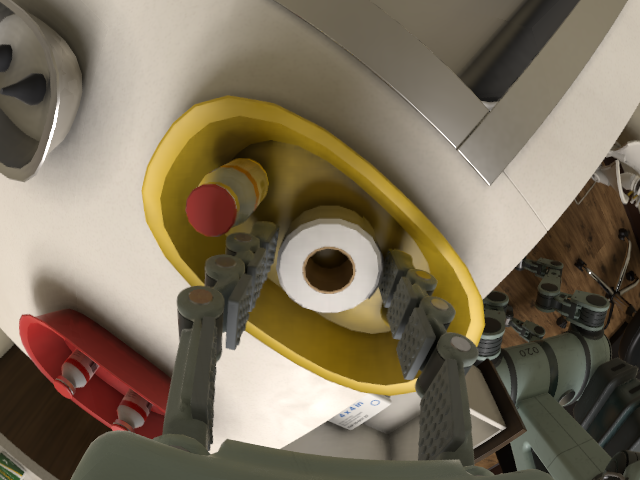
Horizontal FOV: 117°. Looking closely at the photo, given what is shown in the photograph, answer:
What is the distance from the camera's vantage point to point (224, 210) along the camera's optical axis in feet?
0.36

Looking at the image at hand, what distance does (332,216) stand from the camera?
143 mm

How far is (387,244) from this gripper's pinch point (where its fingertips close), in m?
0.04

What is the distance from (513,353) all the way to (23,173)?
0.92 meters

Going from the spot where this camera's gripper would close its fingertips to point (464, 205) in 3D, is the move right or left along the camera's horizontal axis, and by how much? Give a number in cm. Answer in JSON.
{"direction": "right", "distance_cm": 7.7}

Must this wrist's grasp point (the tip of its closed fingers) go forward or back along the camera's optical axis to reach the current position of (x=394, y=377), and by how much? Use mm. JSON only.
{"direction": "forward", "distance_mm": 22}

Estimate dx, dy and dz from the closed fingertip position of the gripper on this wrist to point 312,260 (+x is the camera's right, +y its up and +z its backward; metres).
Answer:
(-0.009, 0.004, -0.027)

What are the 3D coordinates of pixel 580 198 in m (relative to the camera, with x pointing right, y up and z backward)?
(1.102, 0.176, -0.996)

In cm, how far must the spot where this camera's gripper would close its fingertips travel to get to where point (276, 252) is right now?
4.0

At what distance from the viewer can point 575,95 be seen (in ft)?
0.43

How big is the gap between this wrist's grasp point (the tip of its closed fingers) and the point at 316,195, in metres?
0.04

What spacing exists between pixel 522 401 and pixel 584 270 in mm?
849

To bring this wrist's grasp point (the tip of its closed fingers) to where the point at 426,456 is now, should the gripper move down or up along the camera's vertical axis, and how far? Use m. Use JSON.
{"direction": "down", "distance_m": 0.043}

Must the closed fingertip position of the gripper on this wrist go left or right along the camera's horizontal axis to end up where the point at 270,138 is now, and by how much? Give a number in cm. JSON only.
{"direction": "left", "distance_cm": 2.9}

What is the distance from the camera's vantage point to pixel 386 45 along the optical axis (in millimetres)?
131

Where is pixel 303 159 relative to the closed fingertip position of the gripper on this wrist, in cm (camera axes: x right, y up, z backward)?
(-1.3, 5.6, -0.6)

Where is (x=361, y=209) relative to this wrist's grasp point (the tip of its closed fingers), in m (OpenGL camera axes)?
(0.017, 0.031, -0.015)

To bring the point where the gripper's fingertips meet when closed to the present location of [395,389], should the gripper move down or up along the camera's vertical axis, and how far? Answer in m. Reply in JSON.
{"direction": "down", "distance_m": 0.074}

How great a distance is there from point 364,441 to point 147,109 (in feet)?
1.85

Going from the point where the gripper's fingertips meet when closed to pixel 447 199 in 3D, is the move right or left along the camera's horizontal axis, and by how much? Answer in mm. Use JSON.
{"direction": "right", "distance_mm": 66}
